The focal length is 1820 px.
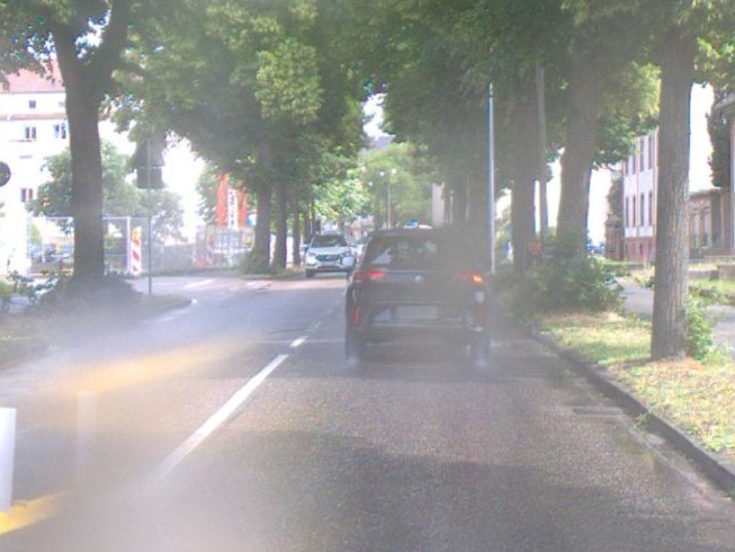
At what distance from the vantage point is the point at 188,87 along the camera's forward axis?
67.1m

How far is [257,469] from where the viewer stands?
11.3 metres

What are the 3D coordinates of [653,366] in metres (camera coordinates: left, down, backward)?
(-2.87, 0.87, -18.12)

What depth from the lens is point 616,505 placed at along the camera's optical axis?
10091mm

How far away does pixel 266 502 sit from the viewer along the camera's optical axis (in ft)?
32.9

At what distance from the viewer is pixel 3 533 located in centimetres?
933

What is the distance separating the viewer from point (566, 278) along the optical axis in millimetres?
29177

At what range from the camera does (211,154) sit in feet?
229

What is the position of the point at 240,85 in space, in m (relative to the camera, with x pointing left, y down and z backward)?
(4.70, -6.78, -67.76)

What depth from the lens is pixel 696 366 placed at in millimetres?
17797

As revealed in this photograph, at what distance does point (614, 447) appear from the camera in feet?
42.2
